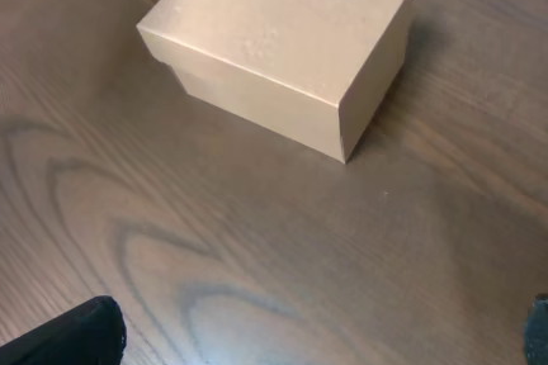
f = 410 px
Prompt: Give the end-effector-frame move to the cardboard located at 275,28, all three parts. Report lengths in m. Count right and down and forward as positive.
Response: -0.038, -0.044, +0.277

